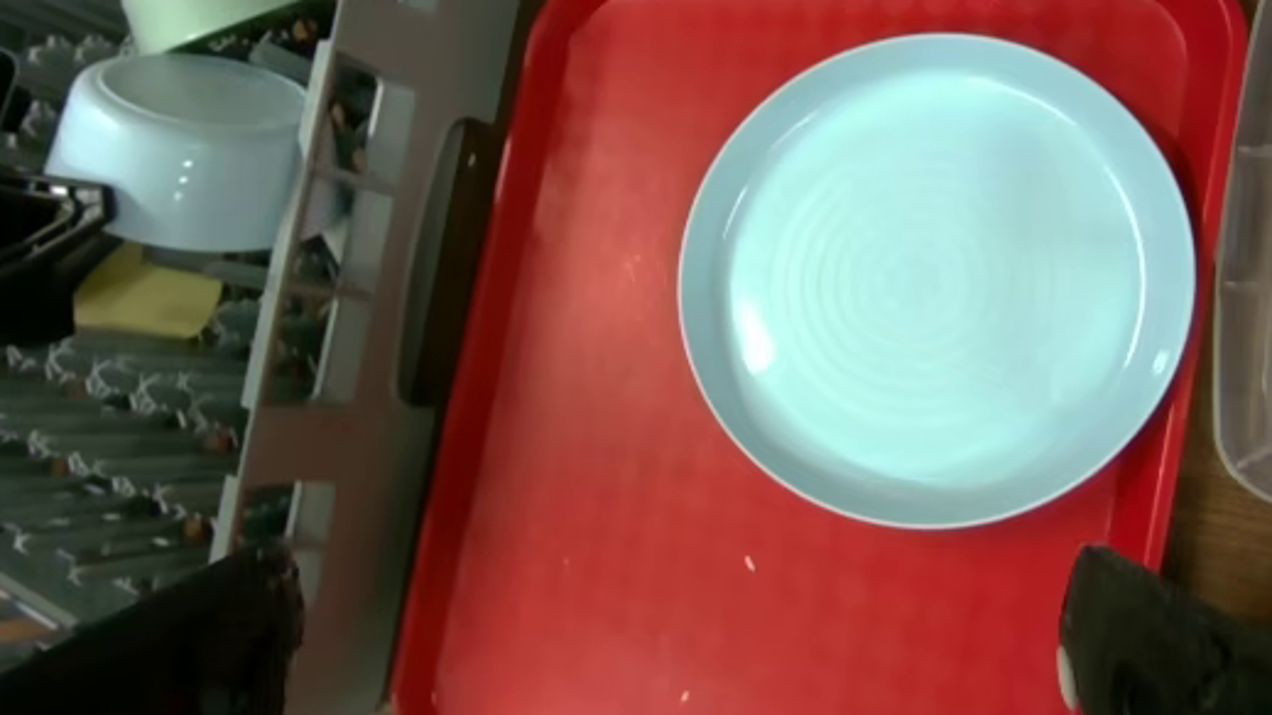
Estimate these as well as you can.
Query: To slide the light-blue plate located at <937, 268> to the horizontal centre of the photo, which way should it move, left or right?
Result: Left
Query: If the robot turns its camera a little to the right, does the light-blue plate located at <937, 268> move toward the middle of the view?
Result: Yes
